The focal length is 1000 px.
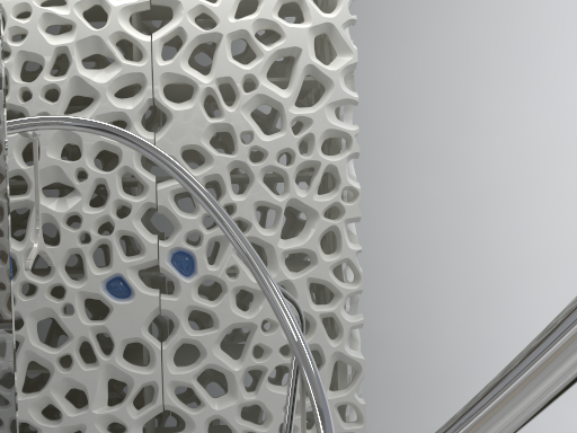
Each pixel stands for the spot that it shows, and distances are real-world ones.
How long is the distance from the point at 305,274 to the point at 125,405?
43.1 inches

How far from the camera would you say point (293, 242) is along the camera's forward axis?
16.2 feet

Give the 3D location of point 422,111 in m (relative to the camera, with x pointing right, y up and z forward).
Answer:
(0.95, 0.75, 7.28)

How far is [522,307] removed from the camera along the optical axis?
7343 millimetres

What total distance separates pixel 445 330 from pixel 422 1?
2358 millimetres

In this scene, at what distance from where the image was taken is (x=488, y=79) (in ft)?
24.0

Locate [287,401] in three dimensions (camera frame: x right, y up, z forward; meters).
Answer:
(0.00, -0.70, 3.76)

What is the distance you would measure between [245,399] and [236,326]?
363mm

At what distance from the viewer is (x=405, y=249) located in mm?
7264

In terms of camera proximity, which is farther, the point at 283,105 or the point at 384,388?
the point at 384,388

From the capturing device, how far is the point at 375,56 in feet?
23.8

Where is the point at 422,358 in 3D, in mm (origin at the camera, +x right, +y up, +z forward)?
(961, -1024, 7272)

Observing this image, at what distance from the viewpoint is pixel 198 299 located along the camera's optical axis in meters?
4.89

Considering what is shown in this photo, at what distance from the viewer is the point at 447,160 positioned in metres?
7.30

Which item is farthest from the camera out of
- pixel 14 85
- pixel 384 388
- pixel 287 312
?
pixel 384 388

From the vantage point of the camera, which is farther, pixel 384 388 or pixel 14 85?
pixel 384 388

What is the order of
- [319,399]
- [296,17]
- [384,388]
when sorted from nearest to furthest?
[319,399]
[296,17]
[384,388]

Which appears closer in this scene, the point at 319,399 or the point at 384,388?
the point at 319,399

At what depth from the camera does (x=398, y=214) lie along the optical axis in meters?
7.26

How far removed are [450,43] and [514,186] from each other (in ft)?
3.68

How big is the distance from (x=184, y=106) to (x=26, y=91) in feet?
2.92

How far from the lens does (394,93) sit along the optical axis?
286 inches

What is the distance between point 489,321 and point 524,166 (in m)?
1.15
